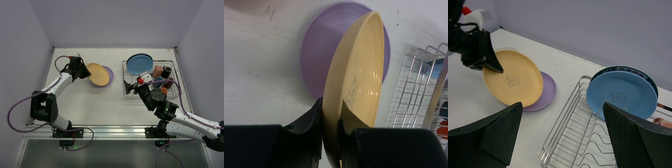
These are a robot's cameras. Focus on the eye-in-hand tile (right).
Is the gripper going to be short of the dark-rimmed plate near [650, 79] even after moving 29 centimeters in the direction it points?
no
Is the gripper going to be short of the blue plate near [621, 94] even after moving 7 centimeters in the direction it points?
yes
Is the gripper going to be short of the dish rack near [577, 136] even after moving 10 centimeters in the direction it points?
no
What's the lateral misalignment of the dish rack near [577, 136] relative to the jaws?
4.8 centimeters right
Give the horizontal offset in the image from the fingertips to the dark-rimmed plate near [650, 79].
22.8 centimeters right
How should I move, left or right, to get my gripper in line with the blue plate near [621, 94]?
right
